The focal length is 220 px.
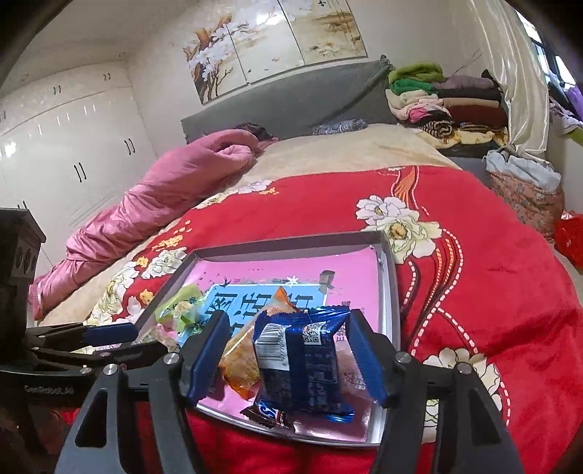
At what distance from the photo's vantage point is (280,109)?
5.694 ft

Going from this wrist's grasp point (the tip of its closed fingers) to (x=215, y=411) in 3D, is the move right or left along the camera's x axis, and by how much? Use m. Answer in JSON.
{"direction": "left", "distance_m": 0.067}

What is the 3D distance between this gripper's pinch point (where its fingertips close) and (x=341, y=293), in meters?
0.115

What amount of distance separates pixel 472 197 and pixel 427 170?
0.596 ft

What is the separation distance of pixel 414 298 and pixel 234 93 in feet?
8.217

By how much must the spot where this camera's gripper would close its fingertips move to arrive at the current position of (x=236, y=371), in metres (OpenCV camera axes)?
(-0.044, 0.060, 0.035)

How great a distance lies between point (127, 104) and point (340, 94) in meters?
2.668

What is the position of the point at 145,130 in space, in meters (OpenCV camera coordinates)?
(-1.933, -1.678, 2.200)

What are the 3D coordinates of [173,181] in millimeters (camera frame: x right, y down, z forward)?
(-418, -266, 703)

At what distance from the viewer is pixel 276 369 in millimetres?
120

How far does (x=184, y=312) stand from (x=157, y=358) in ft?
0.389

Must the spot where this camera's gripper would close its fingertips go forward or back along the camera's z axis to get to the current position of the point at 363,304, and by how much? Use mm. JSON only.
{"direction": "forward", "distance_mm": 79}

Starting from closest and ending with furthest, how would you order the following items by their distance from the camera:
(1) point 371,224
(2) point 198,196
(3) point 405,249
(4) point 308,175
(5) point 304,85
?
1. (3) point 405,249
2. (1) point 371,224
3. (4) point 308,175
4. (2) point 198,196
5. (5) point 304,85

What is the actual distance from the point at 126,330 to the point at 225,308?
12.8cm

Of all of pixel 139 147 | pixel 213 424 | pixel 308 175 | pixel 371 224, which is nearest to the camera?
pixel 213 424

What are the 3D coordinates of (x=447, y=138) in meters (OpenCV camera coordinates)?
(1.004, -0.741, 1.004)

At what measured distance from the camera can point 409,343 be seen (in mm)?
156

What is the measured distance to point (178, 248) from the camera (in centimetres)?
42.7

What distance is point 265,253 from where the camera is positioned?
321mm

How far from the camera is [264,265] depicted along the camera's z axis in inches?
12.30

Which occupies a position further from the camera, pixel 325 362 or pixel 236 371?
pixel 236 371

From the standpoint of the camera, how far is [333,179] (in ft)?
1.734

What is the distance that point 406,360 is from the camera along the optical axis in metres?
0.071

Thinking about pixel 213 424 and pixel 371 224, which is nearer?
pixel 213 424

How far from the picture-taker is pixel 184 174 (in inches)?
28.42

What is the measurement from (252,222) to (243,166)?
2.276 feet

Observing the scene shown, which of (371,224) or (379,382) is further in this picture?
(371,224)
